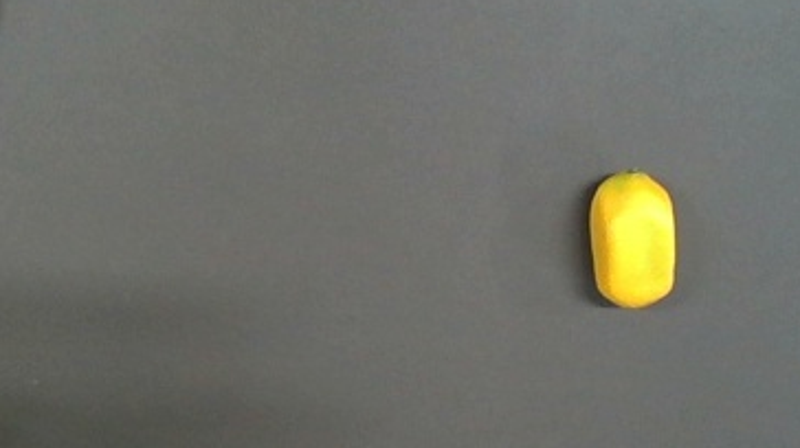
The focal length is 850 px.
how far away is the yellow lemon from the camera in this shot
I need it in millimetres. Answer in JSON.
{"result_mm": 477}
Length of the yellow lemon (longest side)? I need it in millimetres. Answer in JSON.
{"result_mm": 78}
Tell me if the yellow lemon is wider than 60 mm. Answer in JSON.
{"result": false}
